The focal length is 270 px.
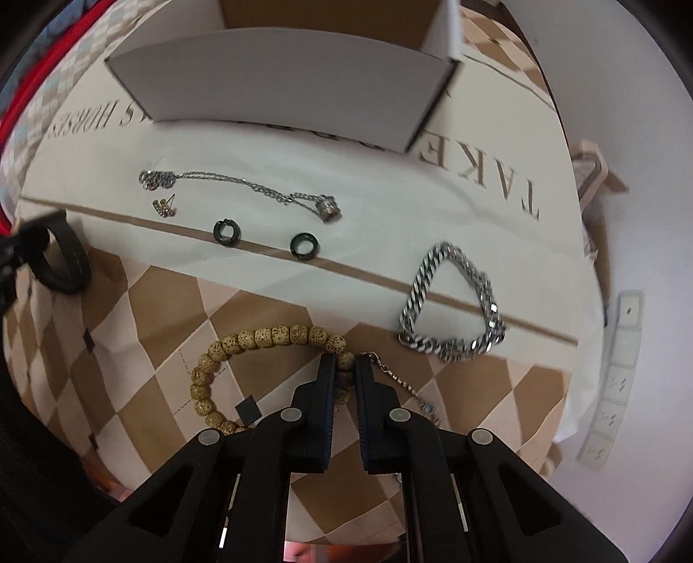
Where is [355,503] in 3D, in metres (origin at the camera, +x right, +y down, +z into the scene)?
(0.007, 0.126, 0.125)

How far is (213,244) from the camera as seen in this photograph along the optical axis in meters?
0.124

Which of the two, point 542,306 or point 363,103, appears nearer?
point 363,103

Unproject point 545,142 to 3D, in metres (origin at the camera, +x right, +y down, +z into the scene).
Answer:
(0.167, -0.127, 0.148)

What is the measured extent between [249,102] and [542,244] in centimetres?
19.9

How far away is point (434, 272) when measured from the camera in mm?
133

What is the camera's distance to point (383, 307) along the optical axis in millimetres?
131

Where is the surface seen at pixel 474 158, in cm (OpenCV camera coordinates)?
(8.2, -8.6, 13.8)

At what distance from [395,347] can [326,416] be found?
63mm

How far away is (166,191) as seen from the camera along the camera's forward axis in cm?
12.2

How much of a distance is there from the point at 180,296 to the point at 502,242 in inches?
7.22

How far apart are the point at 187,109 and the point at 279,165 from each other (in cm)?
7.6

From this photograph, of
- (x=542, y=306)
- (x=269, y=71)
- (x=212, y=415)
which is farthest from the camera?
(x=542, y=306)

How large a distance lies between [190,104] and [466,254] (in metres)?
0.184

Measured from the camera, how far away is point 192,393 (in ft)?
0.389

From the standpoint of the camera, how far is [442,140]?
5.40 inches

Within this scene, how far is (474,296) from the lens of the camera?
0.135m

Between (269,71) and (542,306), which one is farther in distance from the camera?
(542,306)

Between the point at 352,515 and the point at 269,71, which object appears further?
the point at 352,515

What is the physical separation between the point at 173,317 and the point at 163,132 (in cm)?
12.3

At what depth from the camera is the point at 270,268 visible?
12.6 cm

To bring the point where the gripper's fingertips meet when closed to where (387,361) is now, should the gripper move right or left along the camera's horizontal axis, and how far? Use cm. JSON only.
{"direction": "right", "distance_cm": 2.1}

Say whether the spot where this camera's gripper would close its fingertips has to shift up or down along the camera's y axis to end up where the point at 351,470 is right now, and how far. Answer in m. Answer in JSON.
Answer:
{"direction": "down", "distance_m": 0.061}

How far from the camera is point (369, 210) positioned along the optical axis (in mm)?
131

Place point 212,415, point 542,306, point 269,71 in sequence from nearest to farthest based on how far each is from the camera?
point 269,71, point 212,415, point 542,306

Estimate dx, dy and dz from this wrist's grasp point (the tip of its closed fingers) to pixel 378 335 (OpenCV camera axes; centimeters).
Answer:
(1.6, -1.7, 0.1)

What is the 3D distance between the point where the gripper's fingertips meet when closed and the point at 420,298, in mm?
51
